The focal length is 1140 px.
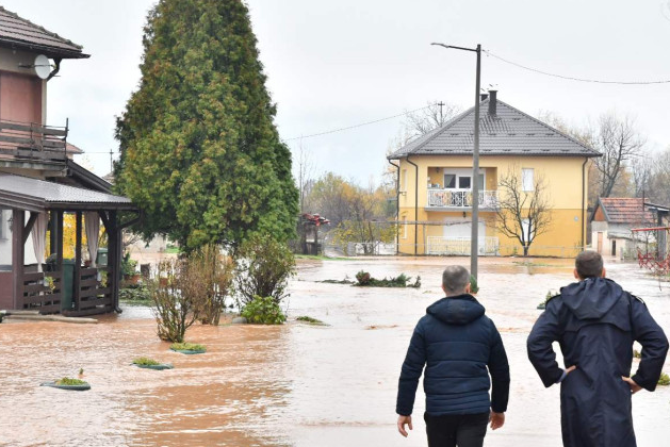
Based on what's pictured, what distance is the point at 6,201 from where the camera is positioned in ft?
76.1

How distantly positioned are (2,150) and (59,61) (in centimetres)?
408

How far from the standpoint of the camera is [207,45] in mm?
28224

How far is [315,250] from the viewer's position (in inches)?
2486

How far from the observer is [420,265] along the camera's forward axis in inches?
2088

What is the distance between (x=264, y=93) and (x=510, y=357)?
12.8 metres

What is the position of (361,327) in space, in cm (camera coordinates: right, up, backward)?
(56, -217, -2392)

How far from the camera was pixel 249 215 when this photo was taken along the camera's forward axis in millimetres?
28122

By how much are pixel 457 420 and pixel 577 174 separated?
207 ft

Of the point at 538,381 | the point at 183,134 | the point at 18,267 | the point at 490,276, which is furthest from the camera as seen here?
the point at 490,276

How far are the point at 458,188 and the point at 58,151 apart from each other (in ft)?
140

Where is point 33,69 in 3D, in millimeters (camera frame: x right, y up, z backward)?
(-8193, 4183, -30983)

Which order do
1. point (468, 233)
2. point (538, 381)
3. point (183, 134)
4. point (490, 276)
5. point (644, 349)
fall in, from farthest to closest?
point (468, 233)
point (490, 276)
point (183, 134)
point (538, 381)
point (644, 349)

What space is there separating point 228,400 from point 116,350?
5509 millimetres

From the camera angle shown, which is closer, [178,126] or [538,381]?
[538,381]

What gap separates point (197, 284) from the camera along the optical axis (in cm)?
2161

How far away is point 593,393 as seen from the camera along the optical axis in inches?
271

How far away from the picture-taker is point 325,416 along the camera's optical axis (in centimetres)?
1263

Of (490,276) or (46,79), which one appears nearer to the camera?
(46,79)

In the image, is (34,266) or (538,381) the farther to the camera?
(34,266)

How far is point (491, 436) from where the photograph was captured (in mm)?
11548

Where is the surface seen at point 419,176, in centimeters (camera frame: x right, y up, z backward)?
(515, 290, -6991)

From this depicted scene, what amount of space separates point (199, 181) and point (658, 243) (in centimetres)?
3690
